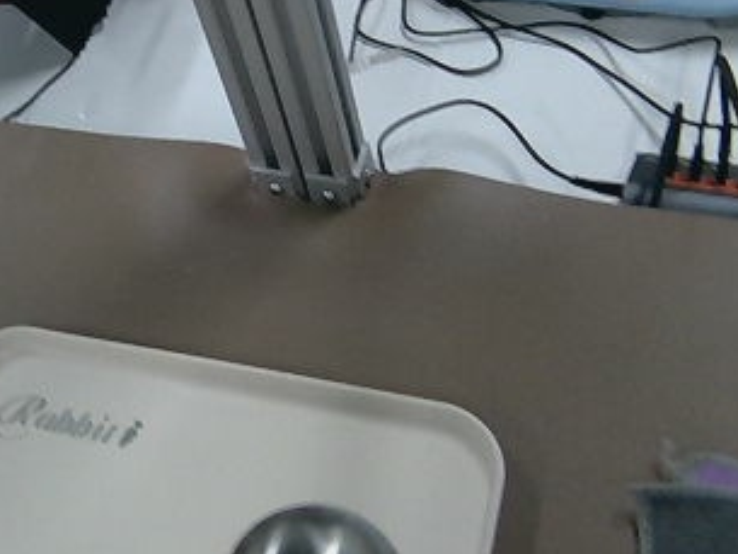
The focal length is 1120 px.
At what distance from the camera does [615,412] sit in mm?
568

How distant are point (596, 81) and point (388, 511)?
0.396 m

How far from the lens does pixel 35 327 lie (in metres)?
0.630

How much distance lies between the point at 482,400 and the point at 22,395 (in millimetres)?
252

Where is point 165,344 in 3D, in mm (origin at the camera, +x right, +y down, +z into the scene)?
(-113, 38, 622)

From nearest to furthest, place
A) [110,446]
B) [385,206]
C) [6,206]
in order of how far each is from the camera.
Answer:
[110,446]
[385,206]
[6,206]

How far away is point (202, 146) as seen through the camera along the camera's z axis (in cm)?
69.1

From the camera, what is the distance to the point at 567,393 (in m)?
0.576

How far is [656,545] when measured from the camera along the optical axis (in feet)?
1.716

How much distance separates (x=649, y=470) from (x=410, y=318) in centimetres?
13.9

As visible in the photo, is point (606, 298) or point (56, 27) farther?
point (56, 27)

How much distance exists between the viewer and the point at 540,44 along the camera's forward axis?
0.846 metres

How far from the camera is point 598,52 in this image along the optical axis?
0.832m

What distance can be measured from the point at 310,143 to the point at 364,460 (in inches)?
6.84

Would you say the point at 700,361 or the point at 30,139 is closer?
the point at 700,361

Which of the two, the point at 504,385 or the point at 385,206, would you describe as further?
the point at 385,206

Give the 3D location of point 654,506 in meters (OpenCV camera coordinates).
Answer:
(0.125, 0.101, 0.530)

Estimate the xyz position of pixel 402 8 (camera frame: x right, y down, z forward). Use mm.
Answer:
(27, -214, 890)

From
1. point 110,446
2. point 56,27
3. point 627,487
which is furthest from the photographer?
point 56,27

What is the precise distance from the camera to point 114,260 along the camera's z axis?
661 millimetres

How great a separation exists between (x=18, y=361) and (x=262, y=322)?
0.144 metres

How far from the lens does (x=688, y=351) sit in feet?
1.900

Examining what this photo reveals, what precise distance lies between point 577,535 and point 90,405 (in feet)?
0.847
